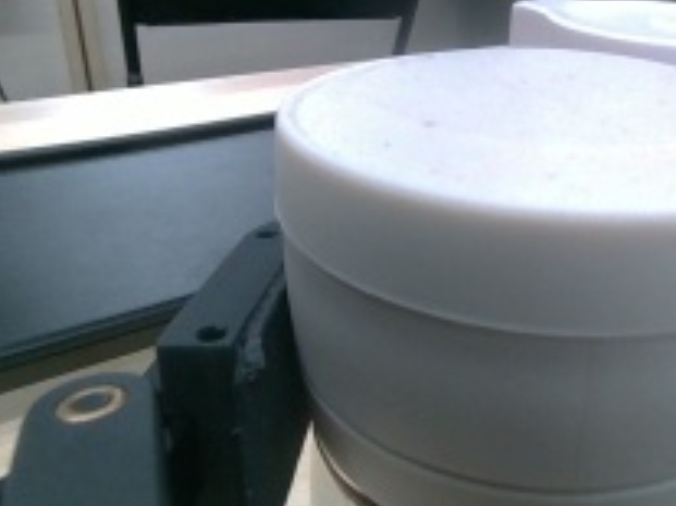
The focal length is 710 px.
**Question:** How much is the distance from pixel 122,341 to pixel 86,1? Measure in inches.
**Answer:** 56.1 in.

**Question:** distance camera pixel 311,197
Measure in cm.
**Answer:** 6.4 cm.

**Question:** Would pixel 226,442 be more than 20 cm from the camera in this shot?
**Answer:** No.

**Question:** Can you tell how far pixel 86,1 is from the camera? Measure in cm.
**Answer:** 151.9 cm.

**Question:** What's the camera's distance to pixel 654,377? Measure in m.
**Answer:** 0.056 m.

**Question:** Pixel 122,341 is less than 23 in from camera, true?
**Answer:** Yes.

